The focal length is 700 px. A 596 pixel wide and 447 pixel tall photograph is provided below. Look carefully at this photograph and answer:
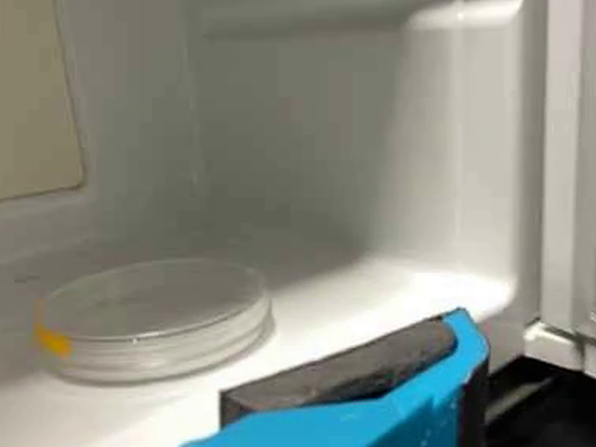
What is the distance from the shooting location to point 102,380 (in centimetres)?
25.6

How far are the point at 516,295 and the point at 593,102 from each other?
0.08 meters

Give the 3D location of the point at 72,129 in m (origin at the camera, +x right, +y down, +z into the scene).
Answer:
(-0.125, -0.053, 0.415)

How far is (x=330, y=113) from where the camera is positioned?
367mm

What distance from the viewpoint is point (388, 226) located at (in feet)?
1.12

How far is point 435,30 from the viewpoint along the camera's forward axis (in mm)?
303

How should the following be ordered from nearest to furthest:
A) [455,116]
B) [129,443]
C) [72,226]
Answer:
[129,443] < [455,116] < [72,226]

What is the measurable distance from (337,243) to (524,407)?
13.5cm

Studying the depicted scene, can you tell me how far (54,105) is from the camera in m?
0.41

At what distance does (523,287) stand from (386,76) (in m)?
0.12

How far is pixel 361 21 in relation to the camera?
33.7cm

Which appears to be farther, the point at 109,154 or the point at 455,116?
the point at 109,154

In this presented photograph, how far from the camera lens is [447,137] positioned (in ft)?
1.00

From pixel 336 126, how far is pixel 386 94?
40 millimetres

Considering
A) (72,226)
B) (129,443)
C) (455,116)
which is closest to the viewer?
(129,443)

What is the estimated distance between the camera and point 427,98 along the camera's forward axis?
0.31 meters

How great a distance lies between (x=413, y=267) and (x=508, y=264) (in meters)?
0.05

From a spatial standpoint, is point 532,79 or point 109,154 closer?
point 532,79

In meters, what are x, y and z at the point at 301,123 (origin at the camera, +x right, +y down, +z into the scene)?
(0.002, -0.055, 0.388)

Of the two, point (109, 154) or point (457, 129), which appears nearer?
point (457, 129)

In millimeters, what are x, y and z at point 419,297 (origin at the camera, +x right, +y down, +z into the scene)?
(52, 31, 297)

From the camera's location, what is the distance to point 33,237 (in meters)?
0.41

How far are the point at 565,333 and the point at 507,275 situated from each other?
0.04 metres
